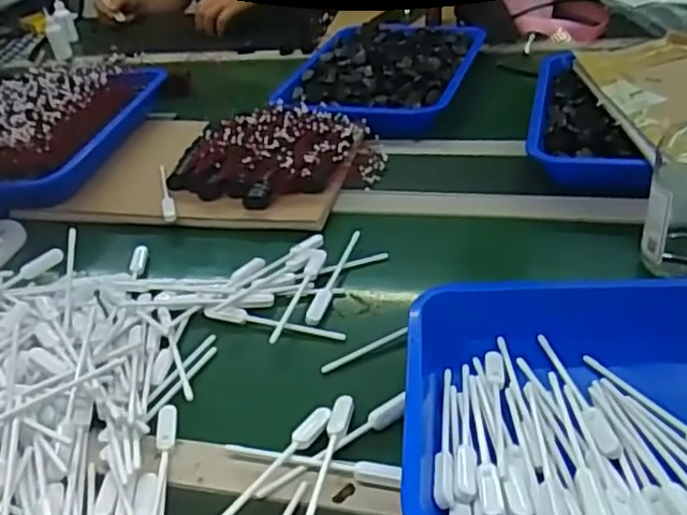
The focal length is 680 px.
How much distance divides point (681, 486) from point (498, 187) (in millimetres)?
442

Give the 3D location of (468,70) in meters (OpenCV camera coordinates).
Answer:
(0.192, -0.288, 1.042)

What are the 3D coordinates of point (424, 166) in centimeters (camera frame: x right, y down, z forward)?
(10.4, -11.6, 86.7)

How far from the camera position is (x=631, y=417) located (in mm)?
490

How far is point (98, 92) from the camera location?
3.206ft

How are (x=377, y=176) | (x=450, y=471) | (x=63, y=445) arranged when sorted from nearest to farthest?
1. (x=450, y=471)
2. (x=63, y=445)
3. (x=377, y=176)

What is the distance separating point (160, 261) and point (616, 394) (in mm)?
506

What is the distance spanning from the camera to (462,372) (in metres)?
0.548

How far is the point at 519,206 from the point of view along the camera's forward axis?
751mm

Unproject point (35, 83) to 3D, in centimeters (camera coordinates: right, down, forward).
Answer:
(-46.3, -26.3, 102.1)

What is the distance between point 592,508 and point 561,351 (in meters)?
0.172

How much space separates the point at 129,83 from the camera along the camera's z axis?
1046 millimetres

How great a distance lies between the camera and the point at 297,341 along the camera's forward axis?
63.3 cm

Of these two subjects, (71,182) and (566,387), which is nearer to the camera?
(566,387)

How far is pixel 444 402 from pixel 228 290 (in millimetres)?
254

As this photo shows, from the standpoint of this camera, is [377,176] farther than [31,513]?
Yes

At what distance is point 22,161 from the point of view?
0.845 meters

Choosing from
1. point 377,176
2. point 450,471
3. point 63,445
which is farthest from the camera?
point 377,176

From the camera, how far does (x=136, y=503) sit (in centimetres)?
46.7

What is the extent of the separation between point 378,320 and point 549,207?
242mm

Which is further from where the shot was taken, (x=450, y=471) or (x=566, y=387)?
(x=566, y=387)

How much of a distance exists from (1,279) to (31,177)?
0.645 ft

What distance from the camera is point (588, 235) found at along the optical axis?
2.304ft
